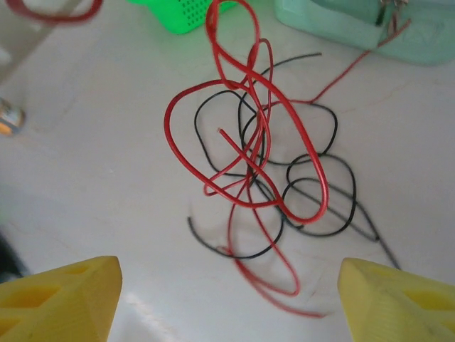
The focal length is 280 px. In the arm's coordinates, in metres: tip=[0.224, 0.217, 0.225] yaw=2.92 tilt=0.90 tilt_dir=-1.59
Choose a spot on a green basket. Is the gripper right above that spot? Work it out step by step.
Green basket: at (180, 16)
Going straight down, the gripper lands at: (280, 286)
Error right in the image: about -0.116 m
Error up in the image: about 0.371 m
Image right, in the arm's axes = (cos(yaw), sin(yaw)) = (cos(2.92), sin(2.92)) = (-0.976, 0.220)
Image up, in the arm's axes = (-sin(yaw), cos(yaw)) = (-0.220, -0.976)
Move = error right * image right + error up * image up = -0.116 * (-0.976, 0.220) + 0.371 * (-0.220, -0.976) = (0.032, -0.388) m
New position = tip + move = (0.224, 0.217) + (0.032, -0.388) = (0.256, -0.171) m
Distance to move = sqrt(0.032^2 + (-0.388)^2) = 0.389 m
Lined up (within 0.02 m)? 0.389 >= 0.02, so no
